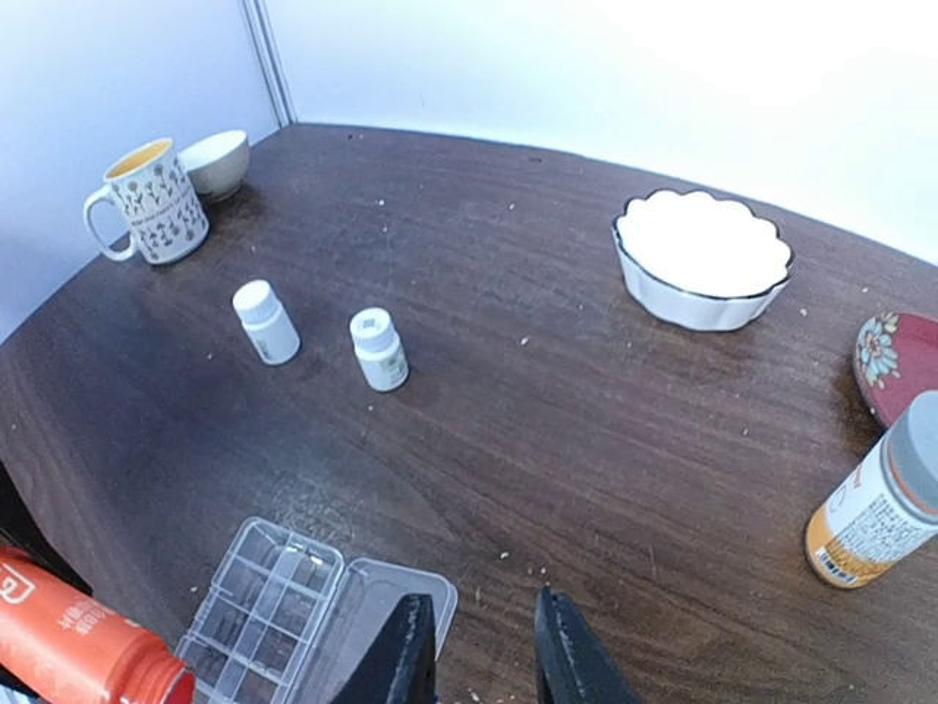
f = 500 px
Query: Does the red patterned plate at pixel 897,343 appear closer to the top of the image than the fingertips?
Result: Yes
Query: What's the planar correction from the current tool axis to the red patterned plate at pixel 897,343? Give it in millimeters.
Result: Right: 322mm, down: 25mm
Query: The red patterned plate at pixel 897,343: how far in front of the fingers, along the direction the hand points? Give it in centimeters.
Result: 20.3cm
